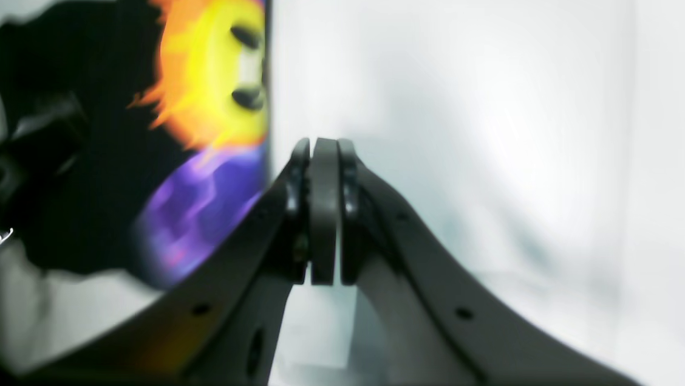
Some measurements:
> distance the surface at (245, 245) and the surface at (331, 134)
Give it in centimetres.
11.0cm
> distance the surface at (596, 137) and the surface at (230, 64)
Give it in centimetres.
17.8cm
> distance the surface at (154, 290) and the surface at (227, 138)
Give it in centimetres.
11.7cm
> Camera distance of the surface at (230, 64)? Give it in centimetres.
18.5cm
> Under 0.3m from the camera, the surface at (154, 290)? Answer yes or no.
yes
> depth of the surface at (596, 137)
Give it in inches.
5.3in
